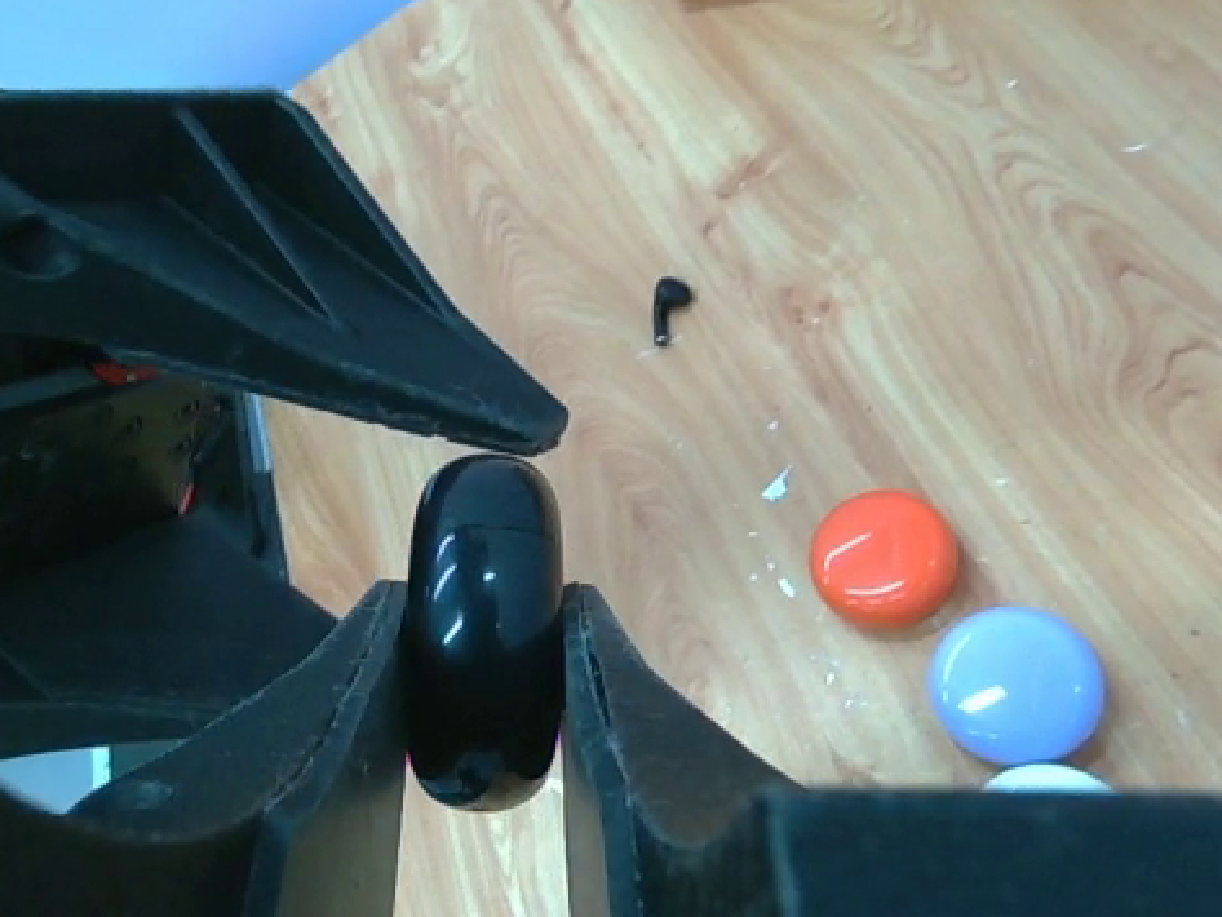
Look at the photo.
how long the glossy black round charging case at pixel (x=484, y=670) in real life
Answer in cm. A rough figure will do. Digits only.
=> 5
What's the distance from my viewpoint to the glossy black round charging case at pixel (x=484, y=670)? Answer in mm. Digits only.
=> 119
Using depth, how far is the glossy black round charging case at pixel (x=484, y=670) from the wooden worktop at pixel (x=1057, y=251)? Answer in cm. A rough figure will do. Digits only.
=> 35
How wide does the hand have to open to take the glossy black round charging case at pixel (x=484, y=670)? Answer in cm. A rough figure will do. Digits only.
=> 2
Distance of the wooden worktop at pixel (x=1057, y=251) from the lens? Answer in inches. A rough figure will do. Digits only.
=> 15
